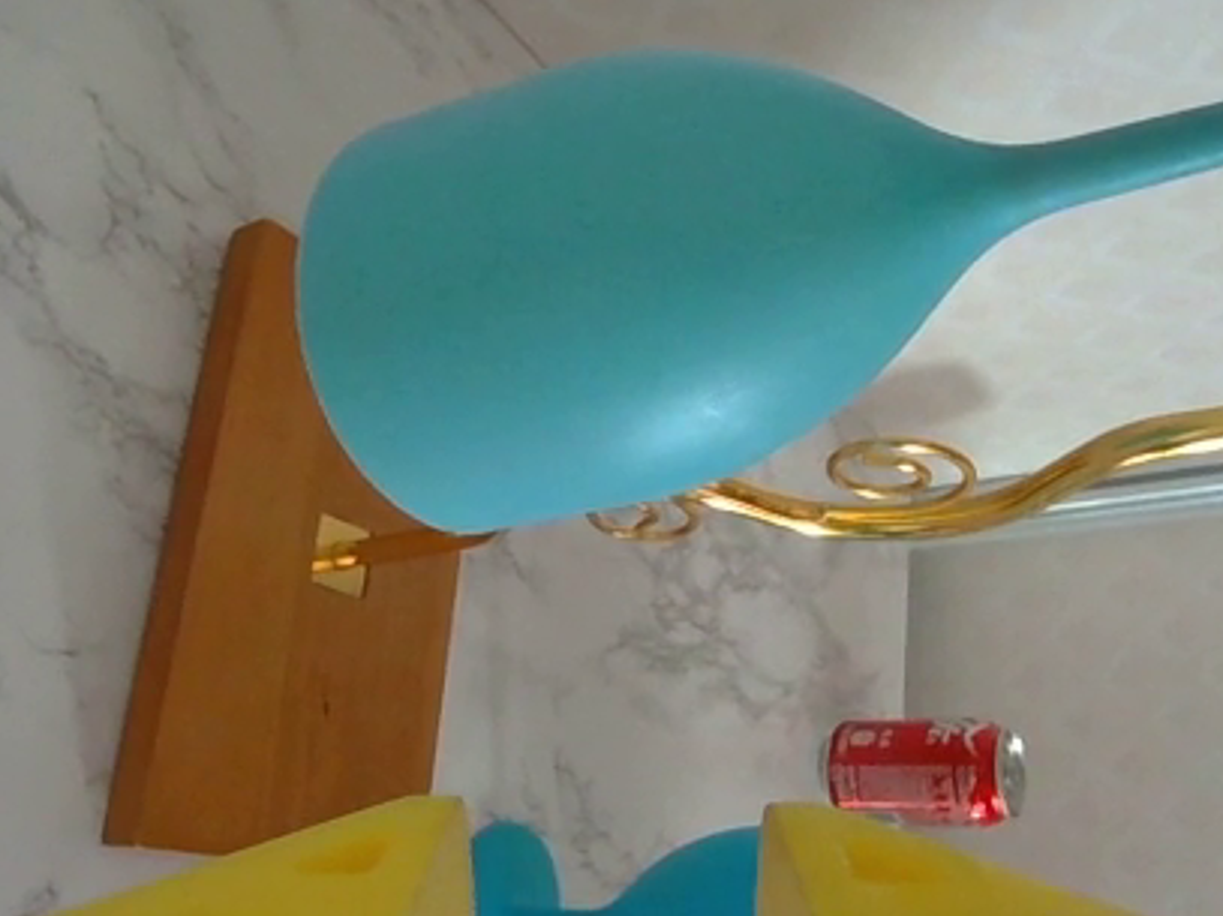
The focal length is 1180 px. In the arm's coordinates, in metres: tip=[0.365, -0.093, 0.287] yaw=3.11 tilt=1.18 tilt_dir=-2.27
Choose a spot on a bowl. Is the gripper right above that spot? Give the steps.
Bowl: at (614, 277)
Spot straight below the gripper: left of the picture
Offset right in the picture ≈ 0.048 m
Offset up in the picture ≈ 0.084 m
Picture right, in the arm's axes = (cos(yaw), sin(yaw)) = (cos(3.11), sin(3.11)) = (-1.000, 0.032)
Picture up, in the arm's axes = (-sin(yaw), cos(yaw)) = (-0.032, -1.000)
Move = offset right * picture right + offset up * picture up = 0.048 * (-1.000, 0.032) + 0.084 * (-0.032, -1.000) = (-0.051, -0.082) m
Goal = tip + move = (0.365, -0.093) + (-0.051, -0.082) = (0.314, -0.175) m
Distance to move = sqrt((-0.051)^2 + (-0.082)^2) = 0.097 m
Lined up (within 0.02 m)? 0.097 >= 0.02, so no
